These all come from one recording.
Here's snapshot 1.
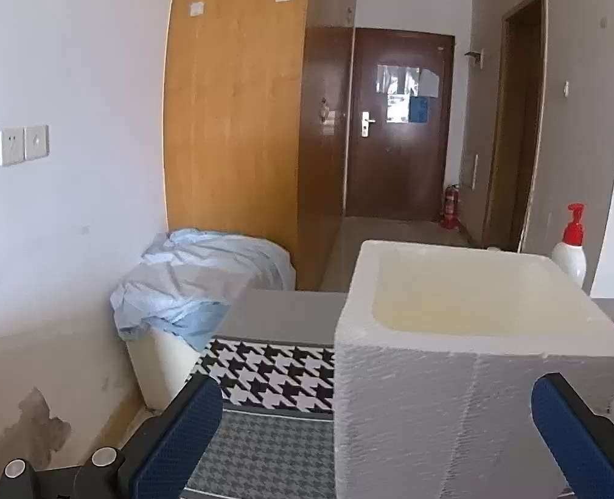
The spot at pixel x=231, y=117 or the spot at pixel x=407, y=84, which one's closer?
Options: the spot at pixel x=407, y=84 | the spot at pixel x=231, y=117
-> the spot at pixel x=231, y=117
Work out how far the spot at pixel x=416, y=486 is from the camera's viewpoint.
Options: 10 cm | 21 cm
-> 21 cm
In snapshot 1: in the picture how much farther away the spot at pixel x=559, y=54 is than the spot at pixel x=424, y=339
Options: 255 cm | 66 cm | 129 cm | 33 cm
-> 129 cm
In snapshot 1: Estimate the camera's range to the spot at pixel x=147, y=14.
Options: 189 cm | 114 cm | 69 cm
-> 114 cm
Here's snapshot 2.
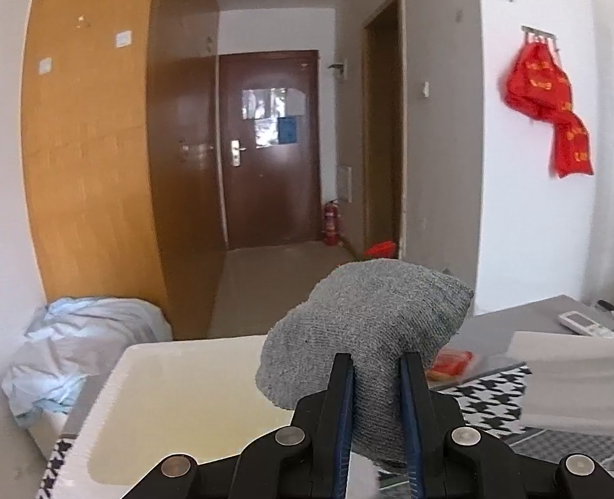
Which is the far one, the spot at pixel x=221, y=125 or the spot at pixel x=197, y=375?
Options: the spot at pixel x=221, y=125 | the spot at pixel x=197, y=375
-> the spot at pixel x=221, y=125
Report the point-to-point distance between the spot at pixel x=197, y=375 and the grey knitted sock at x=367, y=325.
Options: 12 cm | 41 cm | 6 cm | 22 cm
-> 22 cm
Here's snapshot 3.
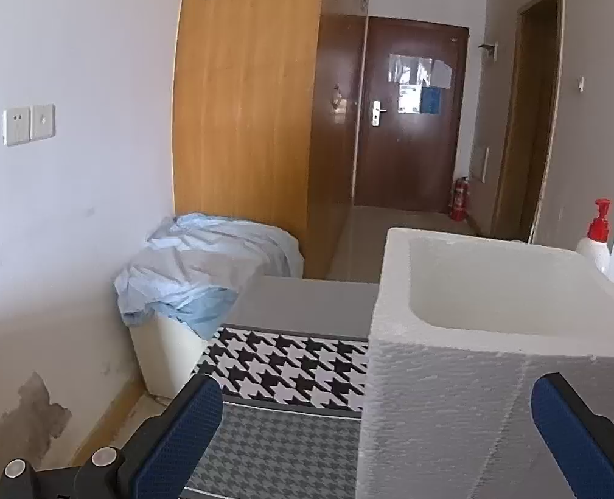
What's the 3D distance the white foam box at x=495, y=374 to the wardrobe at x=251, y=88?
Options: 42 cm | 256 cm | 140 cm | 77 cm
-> 140 cm
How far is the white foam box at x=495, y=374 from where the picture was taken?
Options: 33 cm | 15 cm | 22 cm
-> 15 cm
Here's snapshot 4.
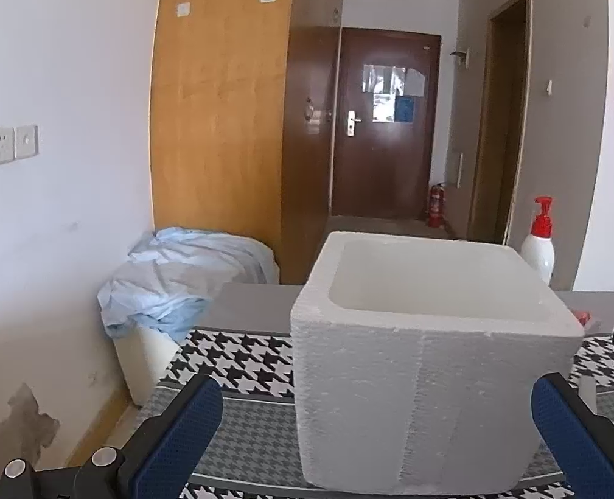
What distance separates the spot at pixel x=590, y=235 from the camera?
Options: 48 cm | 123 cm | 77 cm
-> 123 cm
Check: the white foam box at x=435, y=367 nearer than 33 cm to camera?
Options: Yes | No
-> Yes
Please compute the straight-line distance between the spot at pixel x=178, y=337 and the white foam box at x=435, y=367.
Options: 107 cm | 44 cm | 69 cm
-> 107 cm
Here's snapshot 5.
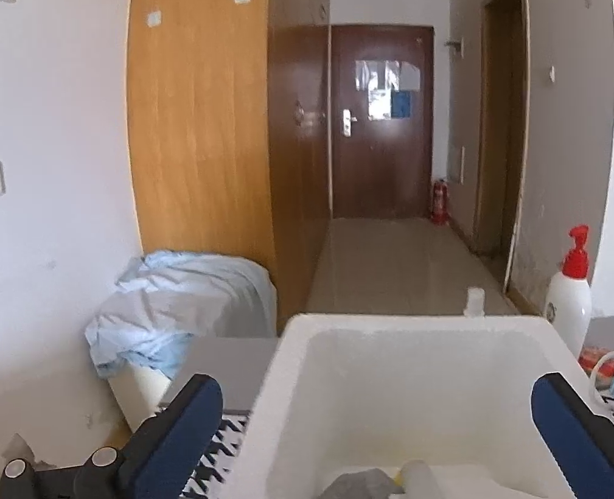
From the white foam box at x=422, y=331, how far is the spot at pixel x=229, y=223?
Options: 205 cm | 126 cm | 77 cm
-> 126 cm
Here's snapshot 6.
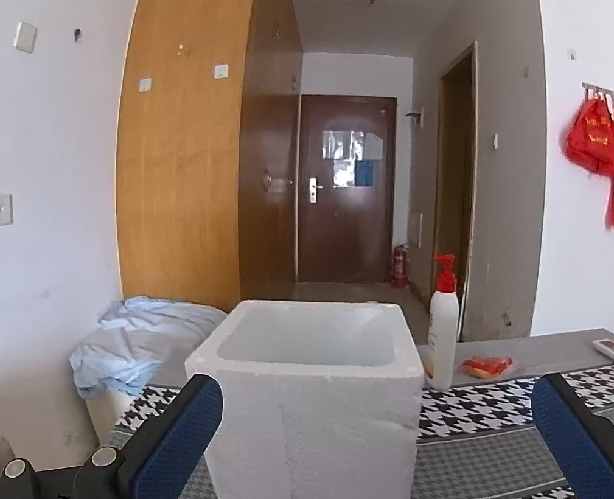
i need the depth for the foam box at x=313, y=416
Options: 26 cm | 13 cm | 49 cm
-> 26 cm
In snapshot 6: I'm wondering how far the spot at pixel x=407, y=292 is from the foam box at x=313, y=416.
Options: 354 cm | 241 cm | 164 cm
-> 354 cm
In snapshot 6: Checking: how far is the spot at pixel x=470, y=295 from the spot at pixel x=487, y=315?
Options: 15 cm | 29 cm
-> 29 cm
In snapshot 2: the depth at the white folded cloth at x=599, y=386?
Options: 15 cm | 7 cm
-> 15 cm
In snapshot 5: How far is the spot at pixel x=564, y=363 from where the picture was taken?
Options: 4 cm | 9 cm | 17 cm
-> 17 cm
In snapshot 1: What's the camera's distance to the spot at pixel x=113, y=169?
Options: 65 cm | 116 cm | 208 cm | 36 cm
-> 116 cm
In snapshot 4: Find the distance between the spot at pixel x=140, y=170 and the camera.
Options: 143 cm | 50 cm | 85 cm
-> 143 cm
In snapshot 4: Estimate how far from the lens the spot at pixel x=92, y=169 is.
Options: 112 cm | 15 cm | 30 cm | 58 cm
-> 112 cm
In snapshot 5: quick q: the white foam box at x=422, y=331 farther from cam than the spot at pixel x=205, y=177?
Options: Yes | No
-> No
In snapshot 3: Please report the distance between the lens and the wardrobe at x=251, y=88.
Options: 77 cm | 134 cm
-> 134 cm
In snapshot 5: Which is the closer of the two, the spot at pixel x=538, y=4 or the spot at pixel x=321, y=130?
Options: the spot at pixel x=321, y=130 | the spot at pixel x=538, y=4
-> the spot at pixel x=538, y=4
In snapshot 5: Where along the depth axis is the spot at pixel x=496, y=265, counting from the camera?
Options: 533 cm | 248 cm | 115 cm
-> 248 cm
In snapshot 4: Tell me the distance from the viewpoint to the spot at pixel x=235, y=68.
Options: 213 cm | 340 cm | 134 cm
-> 134 cm
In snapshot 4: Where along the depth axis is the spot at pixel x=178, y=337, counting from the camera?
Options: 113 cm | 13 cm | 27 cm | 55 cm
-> 113 cm
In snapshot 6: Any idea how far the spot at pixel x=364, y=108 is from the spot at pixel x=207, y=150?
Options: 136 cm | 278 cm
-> 278 cm
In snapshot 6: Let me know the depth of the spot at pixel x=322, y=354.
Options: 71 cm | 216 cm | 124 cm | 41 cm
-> 41 cm
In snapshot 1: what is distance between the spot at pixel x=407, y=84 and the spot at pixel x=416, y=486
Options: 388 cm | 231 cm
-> 388 cm
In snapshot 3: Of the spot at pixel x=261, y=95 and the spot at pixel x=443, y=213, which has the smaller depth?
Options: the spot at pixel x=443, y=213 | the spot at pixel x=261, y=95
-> the spot at pixel x=261, y=95
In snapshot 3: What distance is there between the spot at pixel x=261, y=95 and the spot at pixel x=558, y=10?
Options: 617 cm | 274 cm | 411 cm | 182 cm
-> 182 cm
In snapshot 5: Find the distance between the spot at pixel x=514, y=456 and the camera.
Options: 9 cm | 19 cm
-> 19 cm
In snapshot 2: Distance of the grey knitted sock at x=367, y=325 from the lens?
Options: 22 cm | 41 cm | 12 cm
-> 12 cm
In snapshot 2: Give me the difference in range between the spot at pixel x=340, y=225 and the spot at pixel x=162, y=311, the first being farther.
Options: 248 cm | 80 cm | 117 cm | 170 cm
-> 248 cm
